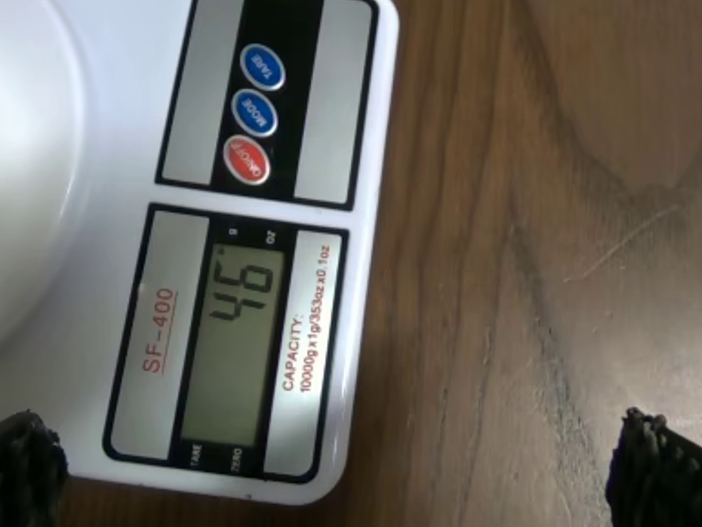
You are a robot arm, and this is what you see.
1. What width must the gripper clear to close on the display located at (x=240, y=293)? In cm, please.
2.0
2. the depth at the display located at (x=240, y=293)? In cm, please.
16.0
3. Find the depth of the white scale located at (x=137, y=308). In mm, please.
158
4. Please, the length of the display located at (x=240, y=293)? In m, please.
0.051
